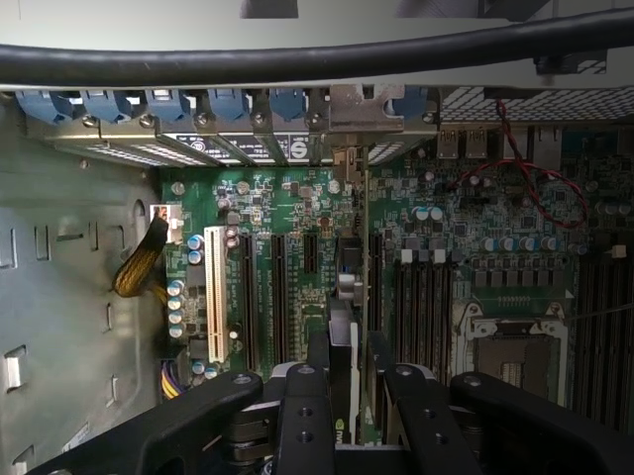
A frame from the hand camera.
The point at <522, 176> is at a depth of 252 mm.
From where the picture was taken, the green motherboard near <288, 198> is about 253 mm away.
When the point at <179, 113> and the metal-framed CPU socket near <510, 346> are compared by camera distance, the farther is the metal-framed CPU socket near <510, 346>.
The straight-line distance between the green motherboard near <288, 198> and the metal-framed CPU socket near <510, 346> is 179 mm.
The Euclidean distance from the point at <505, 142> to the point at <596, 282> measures 120 mm.
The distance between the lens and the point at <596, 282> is 257 mm.
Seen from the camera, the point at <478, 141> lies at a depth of 235 mm.
